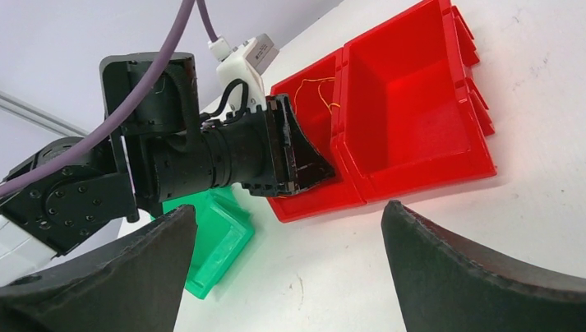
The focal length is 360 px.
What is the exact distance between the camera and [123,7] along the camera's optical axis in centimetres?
65.6

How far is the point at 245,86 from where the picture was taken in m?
0.33

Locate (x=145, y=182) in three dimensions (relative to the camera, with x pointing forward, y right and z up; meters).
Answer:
(0.266, -0.111, -0.012)

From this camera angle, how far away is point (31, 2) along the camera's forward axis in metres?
0.65

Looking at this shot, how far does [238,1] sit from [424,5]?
39.6 cm

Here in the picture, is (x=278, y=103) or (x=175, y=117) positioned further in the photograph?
(x=278, y=103)

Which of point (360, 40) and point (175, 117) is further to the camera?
point (360, 40)

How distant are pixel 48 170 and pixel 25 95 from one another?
2.623 feet

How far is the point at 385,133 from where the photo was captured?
0.39 meters

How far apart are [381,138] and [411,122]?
39mm

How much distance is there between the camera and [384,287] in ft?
1.09

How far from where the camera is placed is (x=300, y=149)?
1.195 ft

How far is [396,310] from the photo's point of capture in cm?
31.3

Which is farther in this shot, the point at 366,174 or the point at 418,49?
the point at 418,49

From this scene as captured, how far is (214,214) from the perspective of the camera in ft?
1.93

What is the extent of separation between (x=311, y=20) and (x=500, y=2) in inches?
14.14

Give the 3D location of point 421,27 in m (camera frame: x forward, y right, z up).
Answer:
(0.372, 0.135, 0.146)
